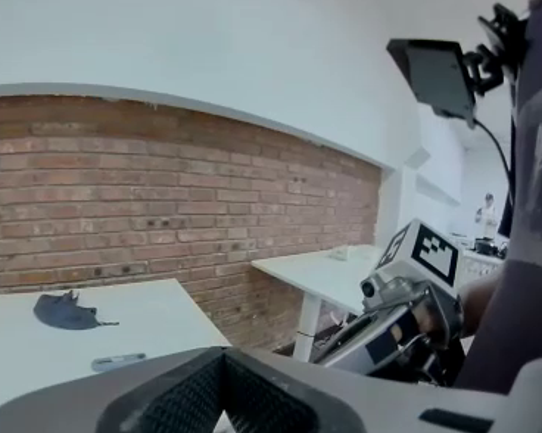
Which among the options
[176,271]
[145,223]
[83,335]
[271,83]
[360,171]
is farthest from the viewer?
[360,171]

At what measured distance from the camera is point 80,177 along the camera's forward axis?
1.905 feet

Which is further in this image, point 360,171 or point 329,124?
point 360,171

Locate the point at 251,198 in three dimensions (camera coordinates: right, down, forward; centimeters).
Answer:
(-9.3, -8.9, 106.9)

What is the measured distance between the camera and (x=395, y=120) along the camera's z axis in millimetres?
1802

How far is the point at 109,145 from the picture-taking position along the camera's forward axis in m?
0.641

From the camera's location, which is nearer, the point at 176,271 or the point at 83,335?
the point at 83,335

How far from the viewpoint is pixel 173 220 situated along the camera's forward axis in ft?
2.697

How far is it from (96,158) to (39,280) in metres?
0.492

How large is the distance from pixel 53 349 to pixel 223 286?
0.774 meters

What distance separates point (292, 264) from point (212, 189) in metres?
0.519

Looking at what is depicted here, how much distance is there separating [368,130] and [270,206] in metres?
0.933

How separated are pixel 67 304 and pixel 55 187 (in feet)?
1.349

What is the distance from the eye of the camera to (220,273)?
3.244ft

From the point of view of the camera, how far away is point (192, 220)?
2.880 ft

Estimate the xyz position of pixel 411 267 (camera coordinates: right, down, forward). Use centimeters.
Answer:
(12.8, 4.2, 19.0)

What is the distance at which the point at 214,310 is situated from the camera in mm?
982

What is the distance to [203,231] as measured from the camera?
3.008ft

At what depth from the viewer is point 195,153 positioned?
2.835ft

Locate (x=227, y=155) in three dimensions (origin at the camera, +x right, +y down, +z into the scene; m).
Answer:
(-0.185, -0.274, 0.966)

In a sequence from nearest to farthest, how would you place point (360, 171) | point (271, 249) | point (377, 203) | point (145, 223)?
point (145, 223), point (271, 249), point (360, 171), point (377, 203)

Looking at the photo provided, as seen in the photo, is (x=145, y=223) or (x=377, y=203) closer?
(x=145, y=223)

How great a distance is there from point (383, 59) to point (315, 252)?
1.694 m
